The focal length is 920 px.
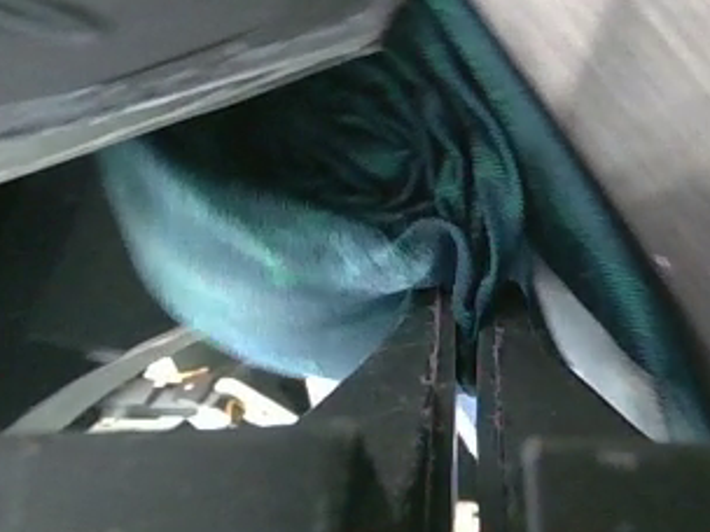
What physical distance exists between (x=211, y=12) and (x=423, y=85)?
33mm

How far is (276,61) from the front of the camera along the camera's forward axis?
0.111m

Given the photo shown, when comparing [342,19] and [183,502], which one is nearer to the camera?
[183,502]

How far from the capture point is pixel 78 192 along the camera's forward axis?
0.641ft

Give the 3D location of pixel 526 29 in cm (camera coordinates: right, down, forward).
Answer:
(2.1, -2.9, 10.8)

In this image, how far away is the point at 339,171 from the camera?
13.9 cm

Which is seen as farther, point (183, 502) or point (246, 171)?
point (246, 171)

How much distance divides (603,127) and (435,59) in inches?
1.28

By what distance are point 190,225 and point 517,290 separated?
0.158 ft

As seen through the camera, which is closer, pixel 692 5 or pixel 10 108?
pixel 692 5

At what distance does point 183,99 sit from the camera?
0.111m

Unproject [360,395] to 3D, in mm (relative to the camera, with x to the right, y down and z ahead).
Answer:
(1, 13, 96)

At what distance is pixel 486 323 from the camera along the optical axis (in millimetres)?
120

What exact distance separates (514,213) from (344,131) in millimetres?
30

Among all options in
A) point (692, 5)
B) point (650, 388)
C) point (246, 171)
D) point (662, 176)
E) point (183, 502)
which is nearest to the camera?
point (183, 502)

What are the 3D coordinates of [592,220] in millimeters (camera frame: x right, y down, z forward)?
(31, -6, 115)

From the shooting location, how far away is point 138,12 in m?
0.113

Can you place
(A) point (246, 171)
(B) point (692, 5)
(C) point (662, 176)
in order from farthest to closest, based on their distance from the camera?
1. (A) point (246, 171)
2. (C) point (662, 176)
3. (B) point (692, 5)

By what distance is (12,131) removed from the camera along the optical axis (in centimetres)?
10.8

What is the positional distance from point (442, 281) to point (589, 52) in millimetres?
45

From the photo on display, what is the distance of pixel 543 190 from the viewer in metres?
0.122

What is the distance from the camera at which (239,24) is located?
111 millimetres

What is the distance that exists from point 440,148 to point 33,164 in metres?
0.053
